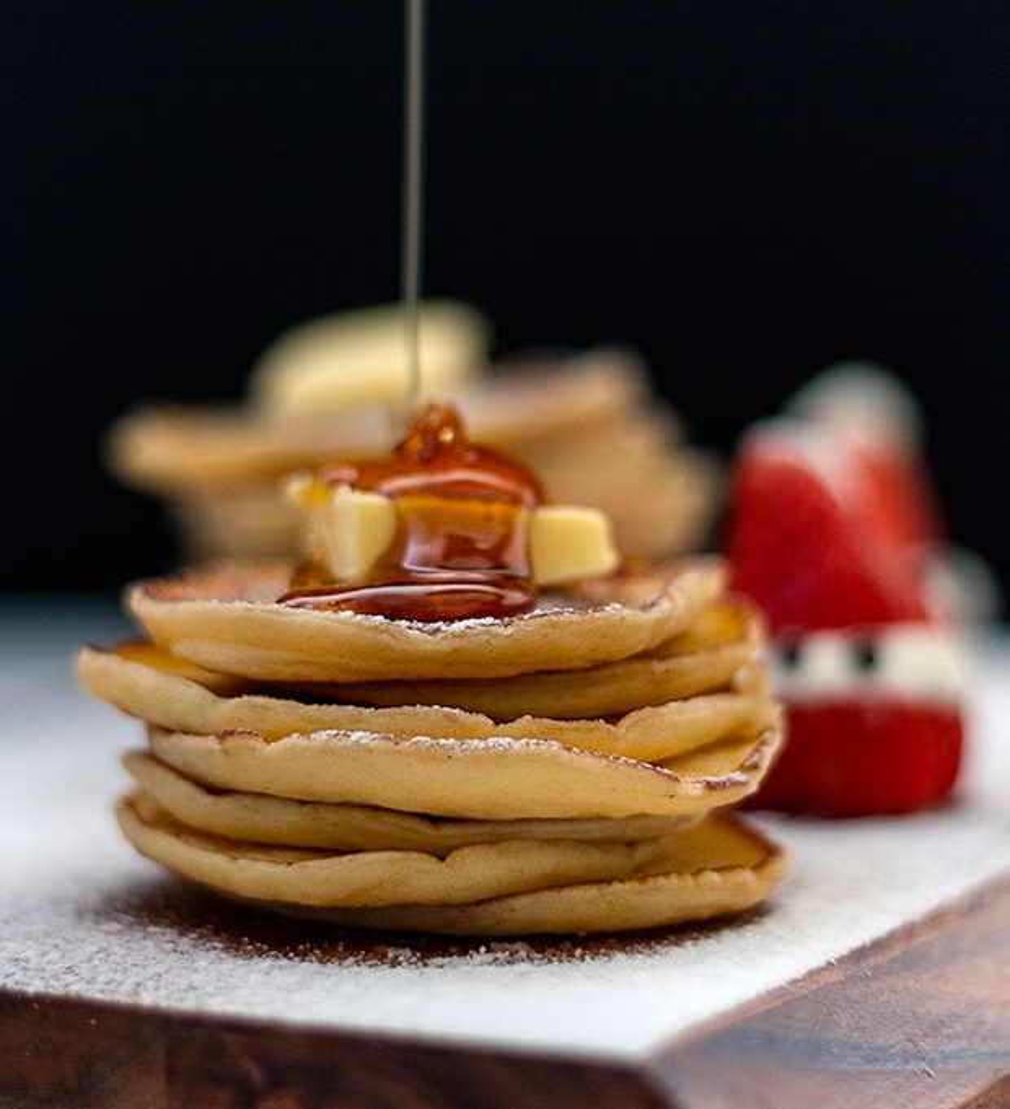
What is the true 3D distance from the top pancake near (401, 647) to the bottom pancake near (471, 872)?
24 millimetres

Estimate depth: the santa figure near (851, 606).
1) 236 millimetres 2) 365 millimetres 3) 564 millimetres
2

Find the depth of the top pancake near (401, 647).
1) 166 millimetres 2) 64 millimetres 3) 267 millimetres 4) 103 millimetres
3

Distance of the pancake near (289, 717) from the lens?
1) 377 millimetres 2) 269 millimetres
2

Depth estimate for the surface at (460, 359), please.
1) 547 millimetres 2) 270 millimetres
1

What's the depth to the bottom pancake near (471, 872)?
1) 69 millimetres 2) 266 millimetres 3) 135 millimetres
2

